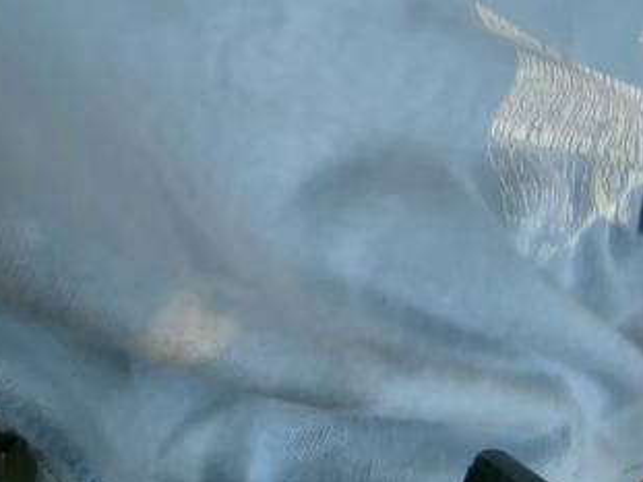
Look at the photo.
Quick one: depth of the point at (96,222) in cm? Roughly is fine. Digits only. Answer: 10
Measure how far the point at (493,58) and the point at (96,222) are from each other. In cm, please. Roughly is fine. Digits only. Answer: 12
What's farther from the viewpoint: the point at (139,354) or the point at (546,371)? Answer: point at (546,371)
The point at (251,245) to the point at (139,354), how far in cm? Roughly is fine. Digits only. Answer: 3
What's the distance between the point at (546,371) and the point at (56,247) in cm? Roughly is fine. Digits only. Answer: 15
